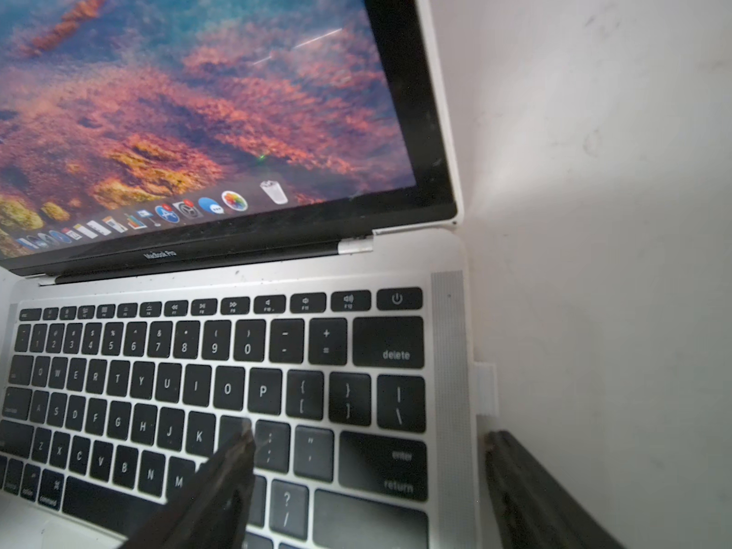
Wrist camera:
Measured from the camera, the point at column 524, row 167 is 10.2 cm away.
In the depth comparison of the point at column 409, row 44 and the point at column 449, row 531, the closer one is the point at column 409, row 44.
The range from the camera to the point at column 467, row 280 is 10.2 cm.
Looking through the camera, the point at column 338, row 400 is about 11.1 cm away.
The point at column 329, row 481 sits 10.7 cm from the camera.
